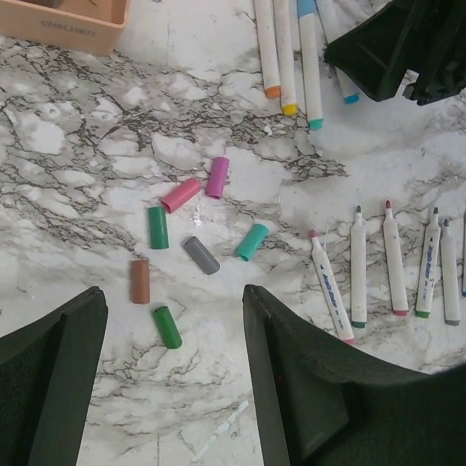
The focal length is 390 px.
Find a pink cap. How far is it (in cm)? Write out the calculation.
Position in the image: (181, 194)
Edge pixels: (165, 207), (198, 182)
Span in pixels = √((198 − 165)² + (207 − 182)²) = 41 px
True span ≈ 3.1 cm
Depth = focal length × true span / span in pixels = 390 × 3.1 / 41 = 29.5 cm
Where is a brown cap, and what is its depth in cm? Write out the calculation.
Position in the image: (141, 295)
Edge pixels: (140, 260), (140, 303)
Span in pixels = 303 − 260 = 43 px
True span ≈ 3.0 cm
Depth = focal length × true span / span in pixels = 390 × 3.0 / 43 = 27.2 cm
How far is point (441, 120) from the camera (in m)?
0.40
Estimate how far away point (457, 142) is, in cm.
41.2
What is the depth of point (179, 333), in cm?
29.3
